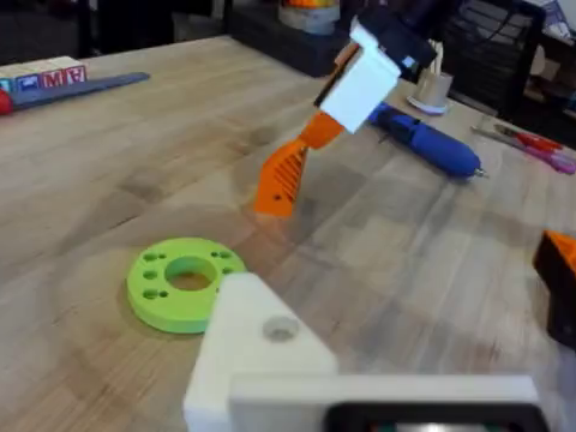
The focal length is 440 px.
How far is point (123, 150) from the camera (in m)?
0.482
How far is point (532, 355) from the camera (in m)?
0.393
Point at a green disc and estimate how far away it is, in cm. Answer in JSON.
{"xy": [173, 310], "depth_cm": 31.1}
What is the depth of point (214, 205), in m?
0.446
